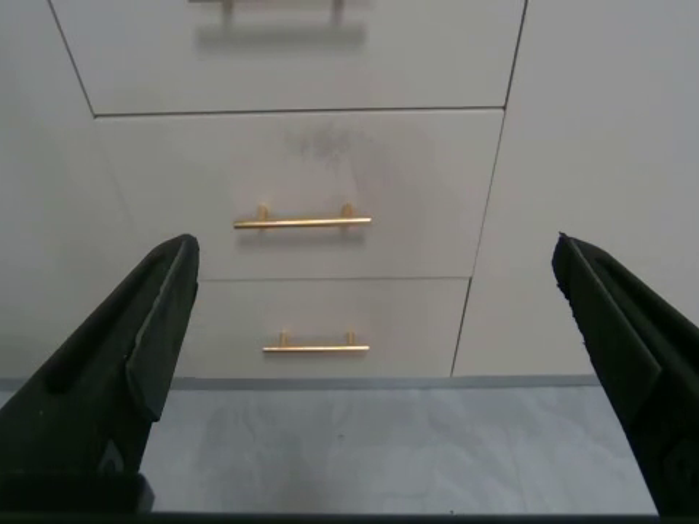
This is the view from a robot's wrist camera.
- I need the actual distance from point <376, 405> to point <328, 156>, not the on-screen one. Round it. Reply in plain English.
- As the crow flies, point <376, 405> to point <328, 156> is 0.44 meters.
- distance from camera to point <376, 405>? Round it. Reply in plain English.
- The picture puts point <376, 405> at a depth of 0.77 meters.
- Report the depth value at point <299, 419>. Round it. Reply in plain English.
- Point <299, 419> has a depth from the camera of 0.75 meters.
